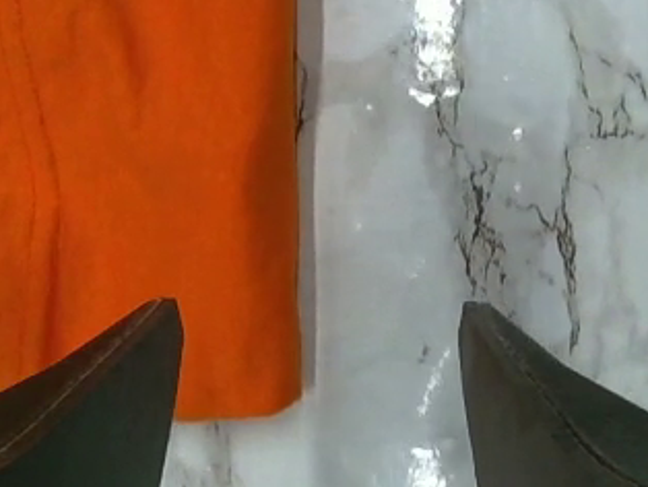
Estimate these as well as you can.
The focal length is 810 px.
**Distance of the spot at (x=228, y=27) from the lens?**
About 7.7 in

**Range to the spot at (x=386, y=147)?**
About 8.0 in

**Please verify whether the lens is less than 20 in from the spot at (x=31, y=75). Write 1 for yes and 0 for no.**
1

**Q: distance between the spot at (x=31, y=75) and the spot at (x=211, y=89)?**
About 2.1 in

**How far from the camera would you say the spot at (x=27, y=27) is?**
About 8.3 in

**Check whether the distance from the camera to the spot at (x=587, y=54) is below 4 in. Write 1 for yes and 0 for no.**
0

